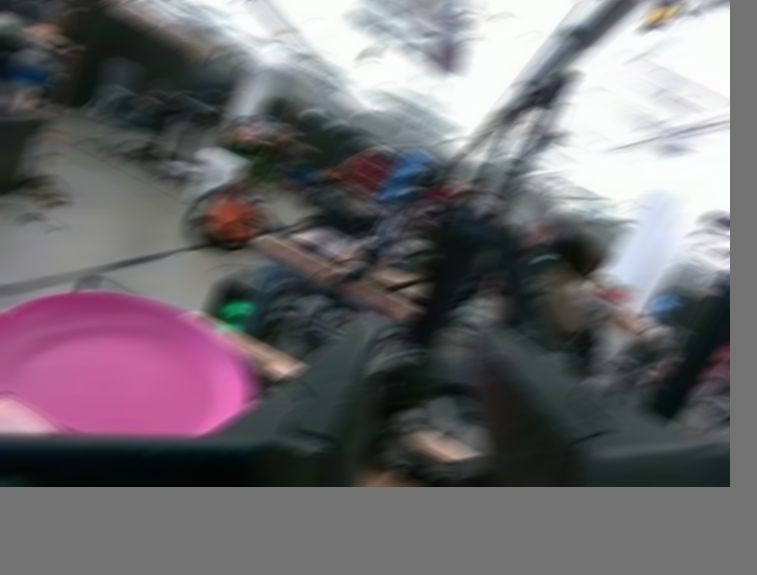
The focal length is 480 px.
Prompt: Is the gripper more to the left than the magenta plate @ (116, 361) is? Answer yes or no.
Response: no

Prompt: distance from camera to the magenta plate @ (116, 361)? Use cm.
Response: Its depth is about 40.3 centimetres.

